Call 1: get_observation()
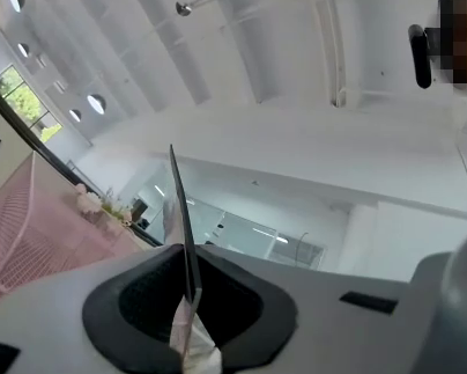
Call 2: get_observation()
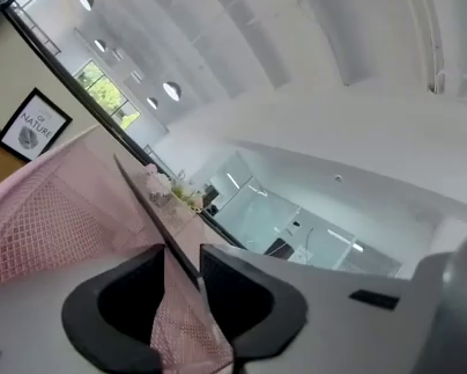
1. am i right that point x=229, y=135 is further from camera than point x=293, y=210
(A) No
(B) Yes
A
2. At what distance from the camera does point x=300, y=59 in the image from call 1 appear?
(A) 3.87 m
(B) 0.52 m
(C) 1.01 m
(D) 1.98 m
D
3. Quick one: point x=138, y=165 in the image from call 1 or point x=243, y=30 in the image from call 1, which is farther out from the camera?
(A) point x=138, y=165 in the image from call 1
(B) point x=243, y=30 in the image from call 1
A
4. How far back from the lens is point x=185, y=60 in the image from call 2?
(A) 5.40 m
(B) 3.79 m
B
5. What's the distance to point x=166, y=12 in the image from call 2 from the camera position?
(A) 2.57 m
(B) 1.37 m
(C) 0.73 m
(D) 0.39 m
A
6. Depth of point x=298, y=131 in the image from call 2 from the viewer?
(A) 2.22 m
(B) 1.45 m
A
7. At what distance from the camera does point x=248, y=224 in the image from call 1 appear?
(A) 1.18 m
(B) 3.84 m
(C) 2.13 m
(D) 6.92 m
B
